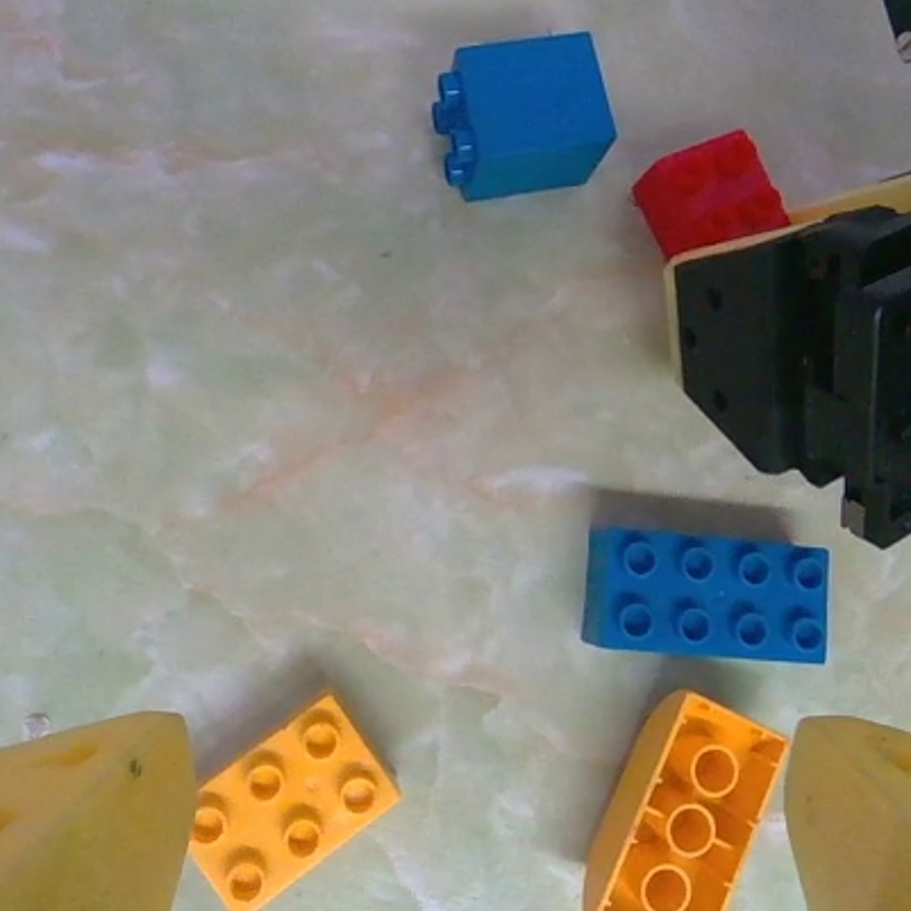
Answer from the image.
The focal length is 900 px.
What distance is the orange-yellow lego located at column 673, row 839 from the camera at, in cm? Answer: About 23.2 centimeters from the camera.
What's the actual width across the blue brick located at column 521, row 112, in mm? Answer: 50 millimeters
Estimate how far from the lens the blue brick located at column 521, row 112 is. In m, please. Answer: Close to 0.237 meters.
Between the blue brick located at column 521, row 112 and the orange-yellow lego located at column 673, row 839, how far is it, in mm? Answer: About 196 millimeters.
